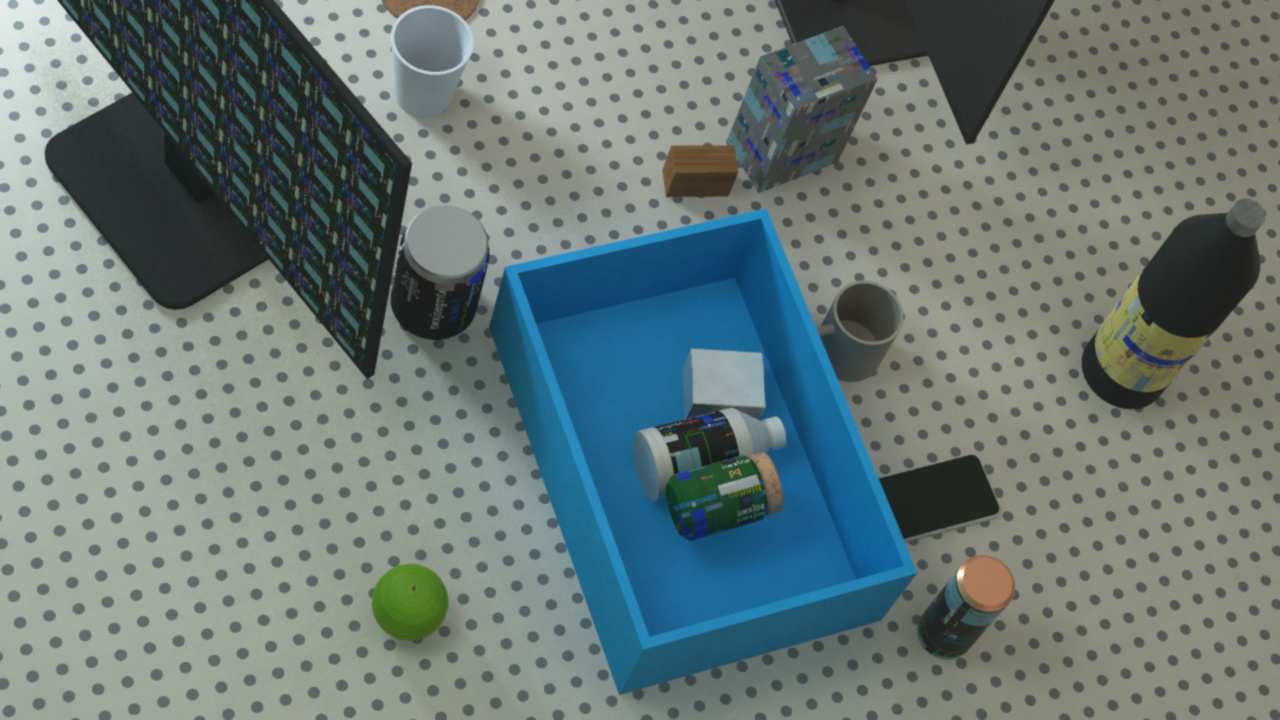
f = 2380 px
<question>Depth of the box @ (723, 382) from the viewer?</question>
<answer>223cm</answer>
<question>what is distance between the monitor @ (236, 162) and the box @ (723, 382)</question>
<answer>50cm</answer>
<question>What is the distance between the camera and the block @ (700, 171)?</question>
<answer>233cm</answer>
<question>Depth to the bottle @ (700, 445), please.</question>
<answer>217cm</answer>
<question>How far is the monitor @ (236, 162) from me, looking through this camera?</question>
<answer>208cm</answer>
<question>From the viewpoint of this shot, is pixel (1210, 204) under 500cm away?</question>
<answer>yes</answer>
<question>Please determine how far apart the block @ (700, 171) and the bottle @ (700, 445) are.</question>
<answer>31cm</answer>
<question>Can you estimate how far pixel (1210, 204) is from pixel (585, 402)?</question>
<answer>72cm</answer>
